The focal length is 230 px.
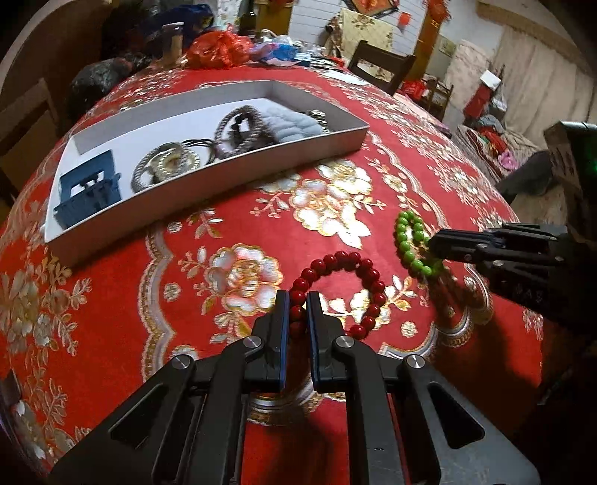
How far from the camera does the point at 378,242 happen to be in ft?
0.570

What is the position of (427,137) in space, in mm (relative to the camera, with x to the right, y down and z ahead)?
(265, -214, 372)

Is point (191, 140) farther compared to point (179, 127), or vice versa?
point (179, 127)

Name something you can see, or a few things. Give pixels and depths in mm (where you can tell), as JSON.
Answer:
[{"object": "green bead bracelet", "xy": [405, 246]}, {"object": "red bead bracelet", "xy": [368, 269]}, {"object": "white box", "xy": [224, 175], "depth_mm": 164}, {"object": "gold medallion", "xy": [168, 164], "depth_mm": 172}, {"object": "blue hair clip", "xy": [90, 194]}]

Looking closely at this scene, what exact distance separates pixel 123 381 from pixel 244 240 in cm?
12.3

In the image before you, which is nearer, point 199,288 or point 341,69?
point 199,288

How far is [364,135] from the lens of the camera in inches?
9.76

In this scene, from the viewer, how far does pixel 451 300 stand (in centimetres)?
15.1

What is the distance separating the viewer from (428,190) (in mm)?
241

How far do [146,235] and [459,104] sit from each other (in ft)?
12.543

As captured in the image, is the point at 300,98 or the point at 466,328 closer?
the point at 466,328

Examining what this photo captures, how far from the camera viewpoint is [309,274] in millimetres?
140

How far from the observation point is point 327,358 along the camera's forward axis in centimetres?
7.2

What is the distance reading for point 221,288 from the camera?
0.432ft

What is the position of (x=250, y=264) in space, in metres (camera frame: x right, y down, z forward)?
(-0.028, 0.013, 0.145)

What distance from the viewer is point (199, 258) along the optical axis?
14.1cm

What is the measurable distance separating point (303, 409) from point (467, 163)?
49.9 centimetres

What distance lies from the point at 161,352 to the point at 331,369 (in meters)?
0.094
